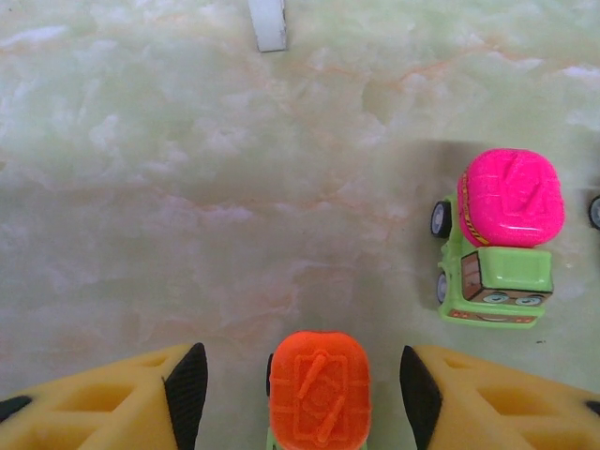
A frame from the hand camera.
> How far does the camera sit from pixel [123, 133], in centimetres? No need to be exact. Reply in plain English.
The distance from the camera to pixel [123, 133] is 15 centimetres.
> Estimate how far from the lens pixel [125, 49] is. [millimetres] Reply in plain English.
The z-distance from the camera to pixel [125, 49] is 159 millimetres.
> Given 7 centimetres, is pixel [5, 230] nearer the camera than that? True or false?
False
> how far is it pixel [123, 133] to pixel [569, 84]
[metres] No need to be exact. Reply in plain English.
The Euclidean distance from pixel [123, 133] to pixel [569, 84] measures 0.18 metres.
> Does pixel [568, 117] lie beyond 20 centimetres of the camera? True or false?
False
